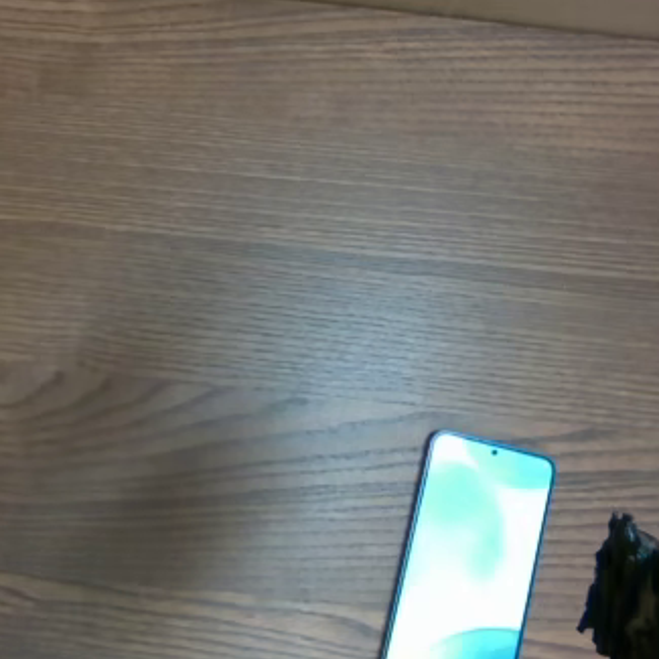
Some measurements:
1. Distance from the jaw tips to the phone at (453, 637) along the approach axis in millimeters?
190 mm
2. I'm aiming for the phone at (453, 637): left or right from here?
right
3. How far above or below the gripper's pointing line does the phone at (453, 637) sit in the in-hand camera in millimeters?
down: 248 mm
